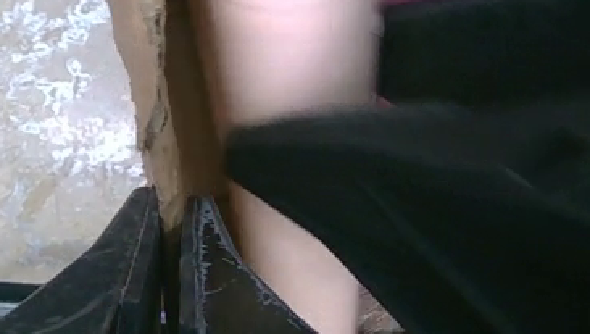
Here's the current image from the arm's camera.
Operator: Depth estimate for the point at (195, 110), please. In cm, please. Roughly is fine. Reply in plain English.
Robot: The point at (195, 110) sits 14 cm from the camera.
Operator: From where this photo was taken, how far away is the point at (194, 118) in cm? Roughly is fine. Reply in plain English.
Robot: The range from the camera to the point at (194, 118) is 14 cm.
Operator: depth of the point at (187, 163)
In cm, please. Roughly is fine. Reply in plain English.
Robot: The point at (187, 163) appears at a camera distance of 13 cm.
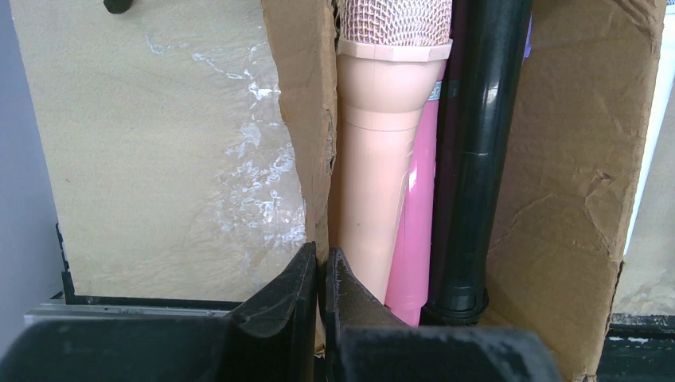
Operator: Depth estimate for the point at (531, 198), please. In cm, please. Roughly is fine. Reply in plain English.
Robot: The point at (531, 198) sits 22 cm from the camera.
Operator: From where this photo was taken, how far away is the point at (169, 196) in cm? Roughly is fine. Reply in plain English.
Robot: The range from the camera to the point at (169, 196) is 31 cm.
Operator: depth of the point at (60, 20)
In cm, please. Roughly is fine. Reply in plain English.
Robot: The point at (60, 20) appears at a camera distance of 27 cm.
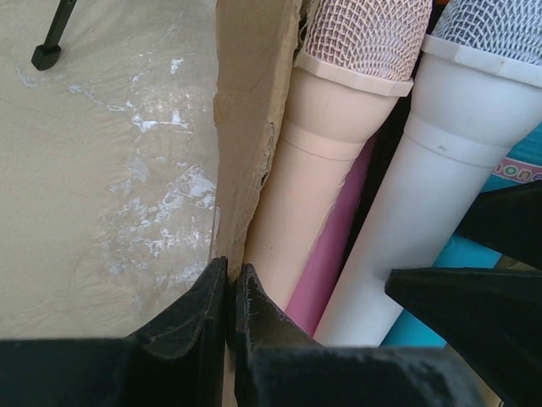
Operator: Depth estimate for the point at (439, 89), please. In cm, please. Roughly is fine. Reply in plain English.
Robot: The point at (439, 89) sits 12 cm from the camera.
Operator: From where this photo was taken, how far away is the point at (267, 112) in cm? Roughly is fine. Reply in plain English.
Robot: The range from the camera to the point at (267, 112) is 12 cm.
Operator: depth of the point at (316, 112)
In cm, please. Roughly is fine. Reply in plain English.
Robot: The point at (316, 112) appears at a camera distance of 13 cm.
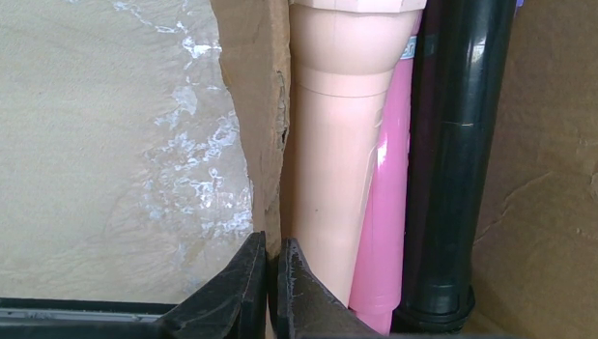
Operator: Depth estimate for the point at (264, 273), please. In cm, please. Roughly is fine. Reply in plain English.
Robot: The point at (264, 273) sits 11 cm from the camera.
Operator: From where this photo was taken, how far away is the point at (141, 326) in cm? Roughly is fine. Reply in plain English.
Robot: The range from the camera to the point at (141, 326) is 3 cm.
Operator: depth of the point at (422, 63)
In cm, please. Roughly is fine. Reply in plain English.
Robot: The point at (422, 63) appears at a camera distance of 19 cm.
